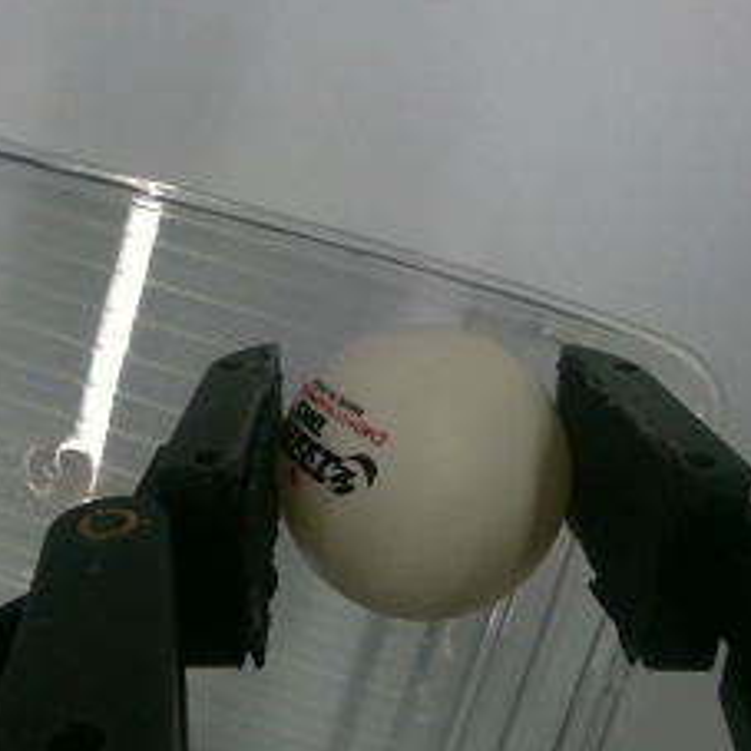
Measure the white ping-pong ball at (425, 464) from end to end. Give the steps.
Actual span ≈ 3.4 cm
Endpoints: (425, 325), (425, 620)
Span in pixels = 620 - 325 = 295 px
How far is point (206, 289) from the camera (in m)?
0.19
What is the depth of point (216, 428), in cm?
7.4
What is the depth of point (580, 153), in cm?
17.6
